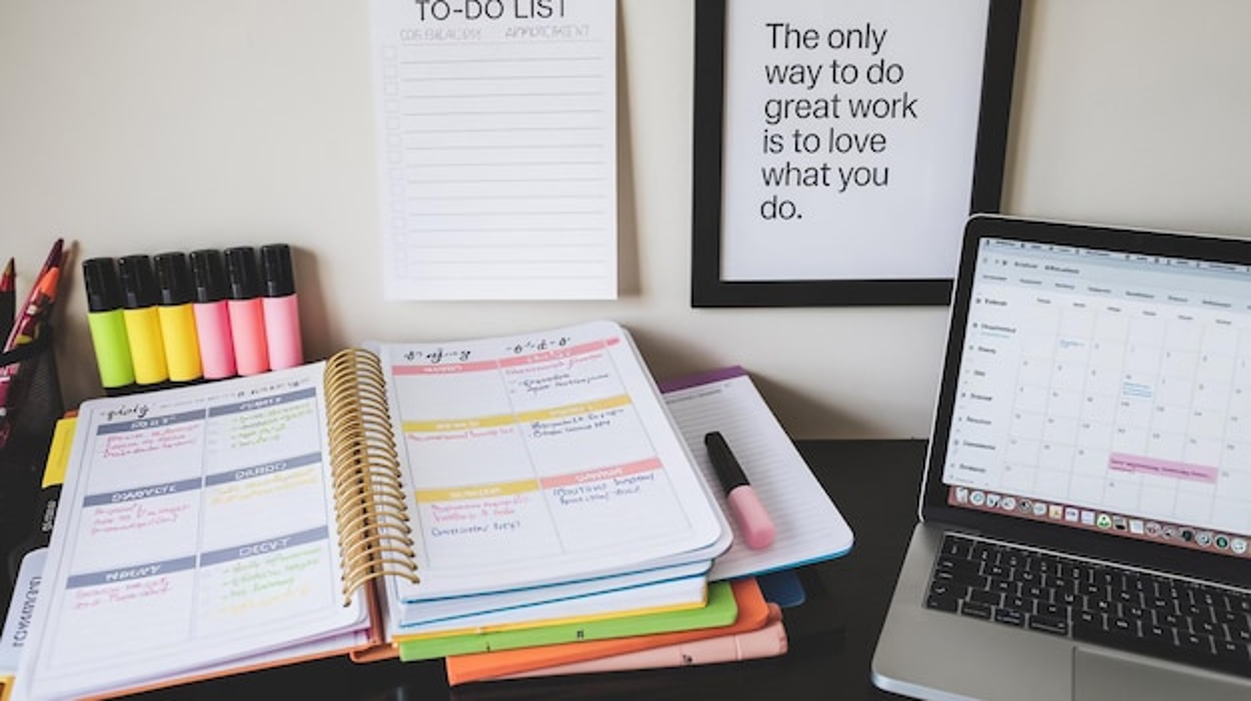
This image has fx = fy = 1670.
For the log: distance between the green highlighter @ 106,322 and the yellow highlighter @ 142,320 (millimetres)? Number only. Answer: 25
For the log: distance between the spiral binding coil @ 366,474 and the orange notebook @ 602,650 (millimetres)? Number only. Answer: 186
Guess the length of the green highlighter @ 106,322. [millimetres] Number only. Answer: 94
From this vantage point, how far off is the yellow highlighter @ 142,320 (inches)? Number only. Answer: 46.9
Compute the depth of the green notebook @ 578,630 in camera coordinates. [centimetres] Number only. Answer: 99.0
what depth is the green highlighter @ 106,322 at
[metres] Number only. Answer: 1.187
